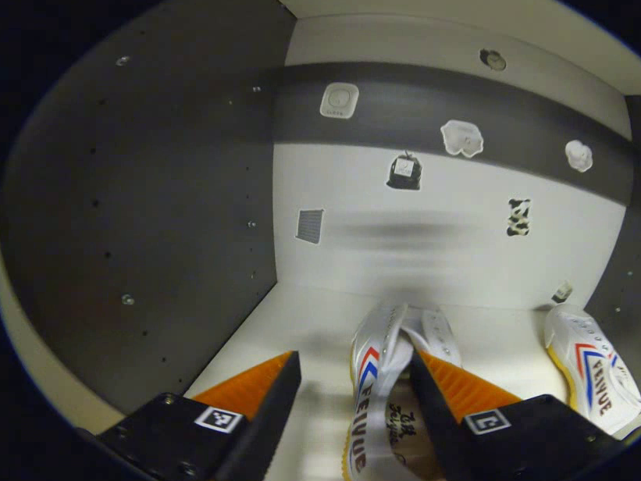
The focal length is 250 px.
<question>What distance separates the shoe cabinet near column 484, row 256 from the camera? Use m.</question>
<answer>0.252 m.</answer>
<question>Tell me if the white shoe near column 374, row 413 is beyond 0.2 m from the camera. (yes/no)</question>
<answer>No.</answer>
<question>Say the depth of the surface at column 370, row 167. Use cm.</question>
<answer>24.7 cm.</answer>
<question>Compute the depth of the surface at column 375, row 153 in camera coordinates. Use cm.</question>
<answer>24.0 cm.</answer>
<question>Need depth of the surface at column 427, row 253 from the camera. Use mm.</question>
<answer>271 mm.</answer>
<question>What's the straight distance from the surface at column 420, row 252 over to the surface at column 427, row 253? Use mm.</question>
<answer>9 mm.</answer>
